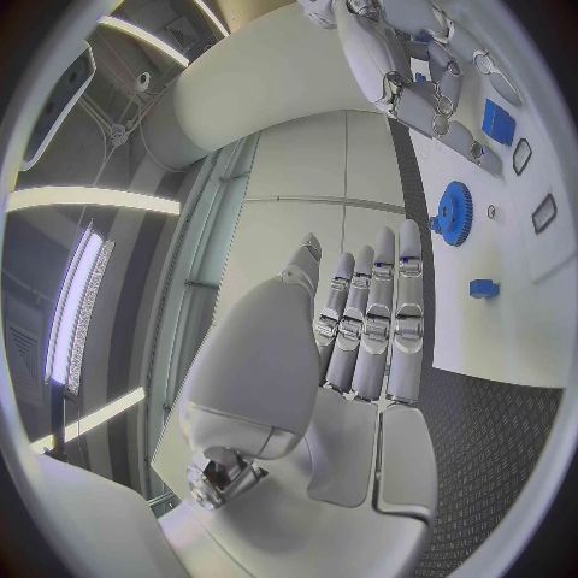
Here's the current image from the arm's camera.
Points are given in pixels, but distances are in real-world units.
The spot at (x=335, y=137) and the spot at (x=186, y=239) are 62.3 inches apart.
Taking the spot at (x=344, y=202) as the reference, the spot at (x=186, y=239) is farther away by 16.7 inches.
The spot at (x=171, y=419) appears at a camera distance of 25.8 inches.
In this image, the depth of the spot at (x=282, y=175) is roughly 46.0 inches.
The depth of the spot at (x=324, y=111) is 44.5 inches.
